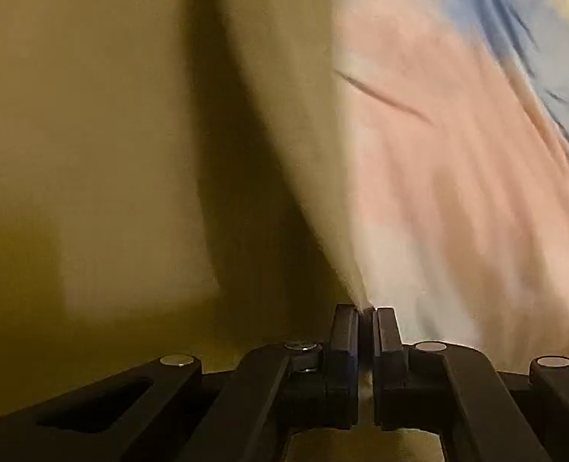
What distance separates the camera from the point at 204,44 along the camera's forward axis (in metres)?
0.244

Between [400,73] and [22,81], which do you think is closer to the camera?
[22,81]

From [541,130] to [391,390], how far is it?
1.268 ft

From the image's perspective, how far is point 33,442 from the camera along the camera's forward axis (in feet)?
0.228

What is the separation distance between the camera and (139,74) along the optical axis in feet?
0.730

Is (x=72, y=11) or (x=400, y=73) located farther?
(x=400, y=73)

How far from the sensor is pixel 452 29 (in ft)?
1.281

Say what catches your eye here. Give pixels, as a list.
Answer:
- tan cotton garment [4, 21]
- pastel tie-dye duvet [480, 81]

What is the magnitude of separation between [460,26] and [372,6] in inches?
3.94

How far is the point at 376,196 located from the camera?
0.296m

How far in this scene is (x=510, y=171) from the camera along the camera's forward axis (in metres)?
0.368

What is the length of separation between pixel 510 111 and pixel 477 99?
0.136 feet

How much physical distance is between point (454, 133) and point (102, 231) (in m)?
0.238

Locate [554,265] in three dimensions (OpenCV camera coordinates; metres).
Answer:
(0.188, 0.027, 0.364)

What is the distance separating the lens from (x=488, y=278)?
32.5 centimetres

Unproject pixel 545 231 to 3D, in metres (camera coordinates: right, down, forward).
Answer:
(0.184, 0.002, 0.369)

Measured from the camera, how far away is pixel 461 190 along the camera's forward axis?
0.334m
